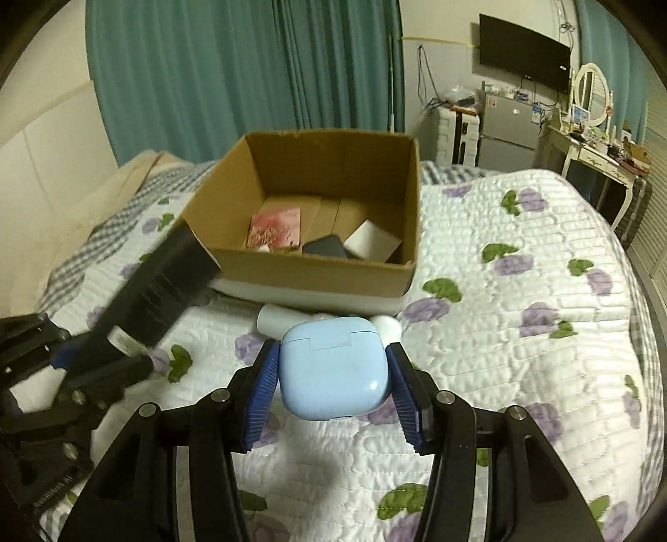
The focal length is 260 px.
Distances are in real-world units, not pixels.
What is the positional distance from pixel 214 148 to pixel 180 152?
238 mm

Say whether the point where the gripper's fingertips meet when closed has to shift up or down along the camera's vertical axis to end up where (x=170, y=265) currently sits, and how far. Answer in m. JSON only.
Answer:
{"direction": "up", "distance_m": 0.043}

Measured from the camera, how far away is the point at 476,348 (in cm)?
18.9

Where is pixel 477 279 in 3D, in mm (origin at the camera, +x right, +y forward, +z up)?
(155, 246, 0)

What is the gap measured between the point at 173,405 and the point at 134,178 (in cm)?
65.8

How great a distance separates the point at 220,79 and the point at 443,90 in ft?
4.93

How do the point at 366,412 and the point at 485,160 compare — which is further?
the point at 485,160

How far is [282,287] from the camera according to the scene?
220 mm

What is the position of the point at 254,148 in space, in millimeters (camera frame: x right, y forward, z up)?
(-106, 302, 176)

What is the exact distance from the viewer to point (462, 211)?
1.020 ft

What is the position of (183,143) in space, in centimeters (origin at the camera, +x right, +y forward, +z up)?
(-77.1, 101.9, 70.2)

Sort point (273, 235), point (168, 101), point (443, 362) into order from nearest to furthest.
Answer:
point (443, 362)
point (273, 235)
point (168, 101)

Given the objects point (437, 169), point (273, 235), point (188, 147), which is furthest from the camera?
point (188, 147)

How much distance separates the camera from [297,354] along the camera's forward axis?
10.6 centimetres

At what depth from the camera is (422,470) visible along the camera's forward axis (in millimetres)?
140

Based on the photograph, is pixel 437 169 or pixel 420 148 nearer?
pixel 437 169

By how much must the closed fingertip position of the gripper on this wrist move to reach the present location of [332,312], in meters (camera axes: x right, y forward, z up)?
(-0.002, 0.113, 0.006)

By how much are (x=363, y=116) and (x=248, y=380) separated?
7.162 feet

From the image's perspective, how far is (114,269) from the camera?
30.4 centimetres

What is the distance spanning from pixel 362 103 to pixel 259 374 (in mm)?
2171

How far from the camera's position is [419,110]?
1.56 meters

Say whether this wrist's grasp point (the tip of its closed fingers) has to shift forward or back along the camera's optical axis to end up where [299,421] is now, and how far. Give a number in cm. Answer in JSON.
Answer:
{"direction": "forward", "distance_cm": 6.1}

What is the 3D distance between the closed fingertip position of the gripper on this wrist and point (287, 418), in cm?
11.2

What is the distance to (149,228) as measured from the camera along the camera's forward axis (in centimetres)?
36.9

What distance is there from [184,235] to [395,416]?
7.48 inches

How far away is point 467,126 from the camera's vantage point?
1.19 meters

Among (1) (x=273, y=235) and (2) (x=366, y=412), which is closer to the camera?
(2) (x=366, y=412)
